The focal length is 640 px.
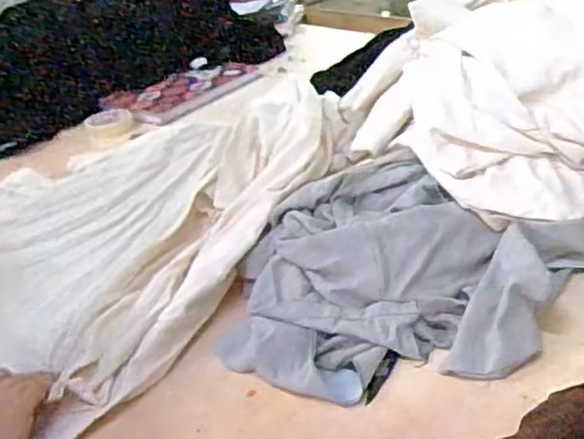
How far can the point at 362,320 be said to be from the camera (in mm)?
672

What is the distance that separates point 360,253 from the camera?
73.2cm

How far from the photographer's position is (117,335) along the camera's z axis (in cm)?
74.2

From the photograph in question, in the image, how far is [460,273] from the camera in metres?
0.71

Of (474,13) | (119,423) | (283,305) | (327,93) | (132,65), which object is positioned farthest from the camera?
(132,65)

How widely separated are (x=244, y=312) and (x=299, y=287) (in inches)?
2.70

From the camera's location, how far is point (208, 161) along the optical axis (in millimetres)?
1043

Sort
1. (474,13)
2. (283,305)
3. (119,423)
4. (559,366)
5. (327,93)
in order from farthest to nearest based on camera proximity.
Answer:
(327,93) → (474,13) → (283,305) → (119,423) → (559,366)

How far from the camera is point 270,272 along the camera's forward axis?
2.537 ft

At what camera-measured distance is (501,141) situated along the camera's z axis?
0.72 m

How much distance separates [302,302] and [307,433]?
169mm

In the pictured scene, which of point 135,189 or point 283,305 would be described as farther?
point 135,189

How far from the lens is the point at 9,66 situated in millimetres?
1482

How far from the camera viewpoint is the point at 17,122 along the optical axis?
143.2 cm

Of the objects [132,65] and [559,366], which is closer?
[559,366]

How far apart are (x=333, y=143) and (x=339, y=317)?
0.33 meters

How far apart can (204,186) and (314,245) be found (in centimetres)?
26.1

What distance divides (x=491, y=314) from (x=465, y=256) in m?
0.11

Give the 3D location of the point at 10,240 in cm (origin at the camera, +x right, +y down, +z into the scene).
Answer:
(-40.7, 3.8, 104.9)

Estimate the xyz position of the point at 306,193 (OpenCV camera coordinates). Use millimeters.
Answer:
(21, -30, 796)

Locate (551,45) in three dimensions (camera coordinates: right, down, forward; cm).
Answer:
(31.3, -21.0, 75.5)

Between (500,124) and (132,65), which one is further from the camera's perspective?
(132,65)

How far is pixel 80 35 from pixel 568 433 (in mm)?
1458
